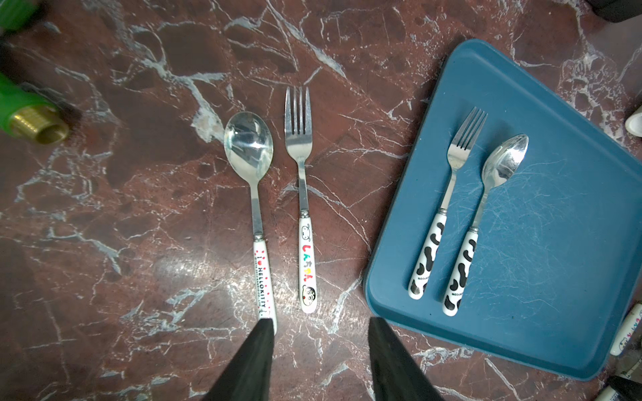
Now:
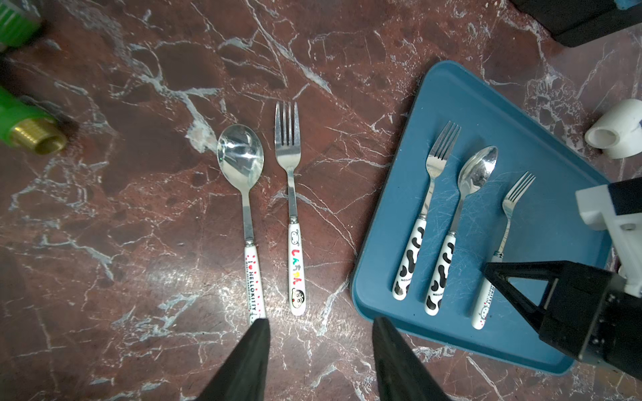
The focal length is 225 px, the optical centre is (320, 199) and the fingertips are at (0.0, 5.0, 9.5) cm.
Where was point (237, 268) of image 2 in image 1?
[245, 264]
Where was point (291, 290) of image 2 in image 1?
[301, 287]
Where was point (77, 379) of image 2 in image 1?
[88, 371]
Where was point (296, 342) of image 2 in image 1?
[307, 339]
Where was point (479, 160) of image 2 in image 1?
[507, 150]
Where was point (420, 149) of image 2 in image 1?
[441, 138]
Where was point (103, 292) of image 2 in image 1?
[111, 286]
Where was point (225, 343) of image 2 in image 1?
[234, 339]
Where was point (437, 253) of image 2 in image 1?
[457, 251]
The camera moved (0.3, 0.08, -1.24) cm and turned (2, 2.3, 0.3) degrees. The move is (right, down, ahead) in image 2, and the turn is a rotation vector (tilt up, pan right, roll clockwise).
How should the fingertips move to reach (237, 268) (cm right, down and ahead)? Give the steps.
Same point in image 1: (245, 264)
Lens distortion: small
Without the rotation = (245, 264) rotated by (-2, -2.3, -0.3) degrees = (234, 274)
Disparity in y = 274 - 268 = 6 px, too small to triangulate
Depth by eye ≈ 20.2 cm
Right of the camera ≈ -7.5 cm
Down from the camera ≈ 5.8 cm
From the fingertips = (right, down, depth) - fingertips = (-7.5, 5.8, 20.2) - (0.0, 5.0, 9.5) = (-7.5, 0.8, 10.7) cm
Between the fingers? no
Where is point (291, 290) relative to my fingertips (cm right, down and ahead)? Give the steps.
Same point in image 1: (301, 287)
Lens distortion: small
Without the rotation = (301, 287) rotated by (-2, -2.3, -0.3) degrees = (292, 297)
Disparity in y = 297 - 290 = 7 px, too small to triangulate
Depth by eye ≈ 20.6 cm
Right of the camera ≈ -2.7 cm
Down from the camera ≈ 7.8 cm
From the fingertips = (right, down, depth) - fingertips = (-2.7, 7.8, 20.6) - (0.0, 5.0, 9.5) = (-2.7, 2.8, 11.1) cm
Between the fingers? no
